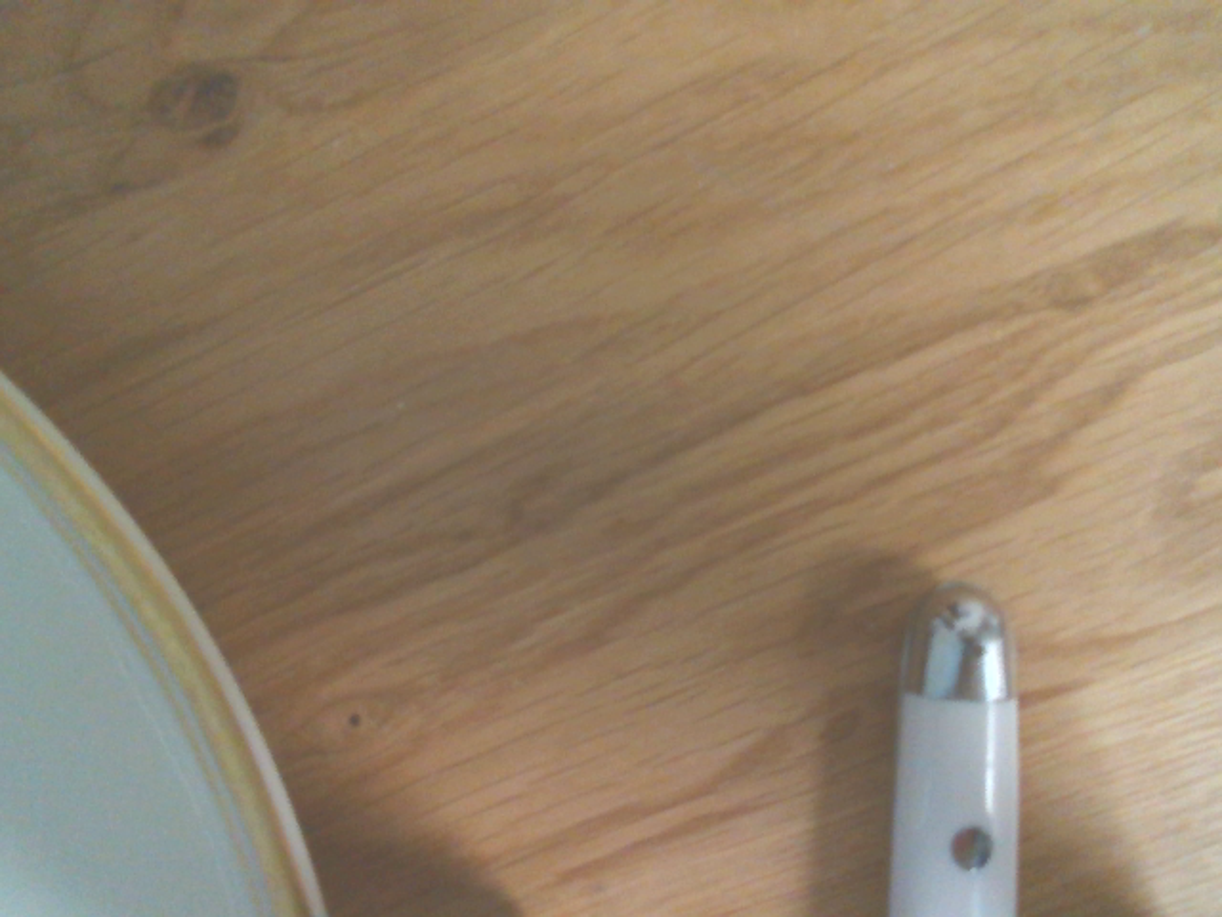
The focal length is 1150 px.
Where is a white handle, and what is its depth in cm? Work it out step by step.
Position in the image: (955, 767)
Opposite edges: (896, 750), (1018, 750)
Size in the image = 1018 − 896 = 122 px
Actual size ≈ 1.4 cm
Distance from the camera = focal length × actual size ÷ size in the image = 1150 × 1.4 ÷ 122 = 13.2 cm
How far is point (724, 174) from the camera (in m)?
0.142
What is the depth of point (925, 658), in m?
0.137
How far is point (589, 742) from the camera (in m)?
0.143
